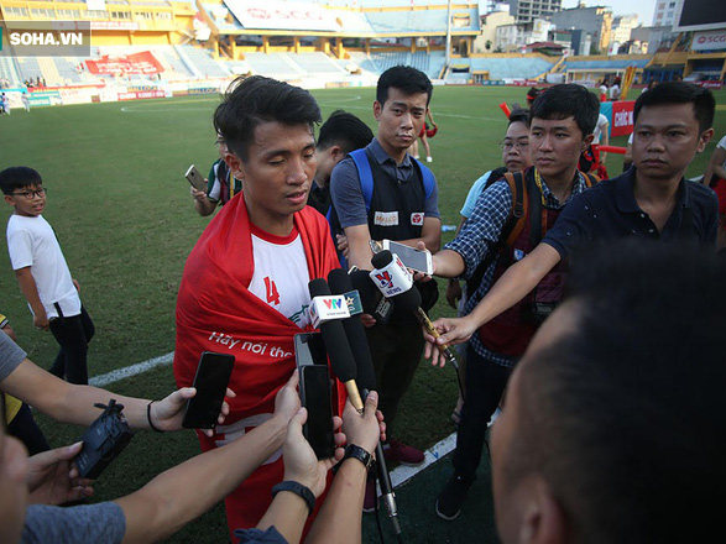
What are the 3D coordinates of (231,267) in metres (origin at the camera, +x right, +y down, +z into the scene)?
(-0.55, -0.02, 1.78)

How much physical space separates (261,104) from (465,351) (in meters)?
1.87

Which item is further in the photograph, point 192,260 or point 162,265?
point 162,265

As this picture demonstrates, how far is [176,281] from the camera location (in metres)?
5.64

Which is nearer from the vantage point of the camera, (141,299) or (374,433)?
(374,433)

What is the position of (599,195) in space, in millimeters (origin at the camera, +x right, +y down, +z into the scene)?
(1143, -369, 2126)

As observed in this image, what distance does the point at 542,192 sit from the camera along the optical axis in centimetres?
238

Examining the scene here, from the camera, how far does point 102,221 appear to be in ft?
26.0

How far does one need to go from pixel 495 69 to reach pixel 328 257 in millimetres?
66765

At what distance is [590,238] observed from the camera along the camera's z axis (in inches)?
79.9

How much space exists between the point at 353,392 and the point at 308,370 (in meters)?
0.20

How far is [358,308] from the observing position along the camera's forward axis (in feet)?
5.43

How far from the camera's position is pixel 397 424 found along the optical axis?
333cm

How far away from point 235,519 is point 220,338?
914 mm

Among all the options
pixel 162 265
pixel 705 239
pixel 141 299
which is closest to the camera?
pixel 705 239

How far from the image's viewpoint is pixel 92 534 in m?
1.01

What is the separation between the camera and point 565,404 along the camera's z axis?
64cm

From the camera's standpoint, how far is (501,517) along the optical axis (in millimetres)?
755

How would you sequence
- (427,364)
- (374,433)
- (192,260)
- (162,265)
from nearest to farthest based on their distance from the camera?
(374,433) < (192,260) < (427,364) < (162,265)

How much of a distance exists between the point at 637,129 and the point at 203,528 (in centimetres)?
324

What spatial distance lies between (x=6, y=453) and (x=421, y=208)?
2.60 m

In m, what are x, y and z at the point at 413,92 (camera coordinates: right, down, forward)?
(0.34, -1.24, 2.97)

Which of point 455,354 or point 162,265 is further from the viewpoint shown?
point 162,265
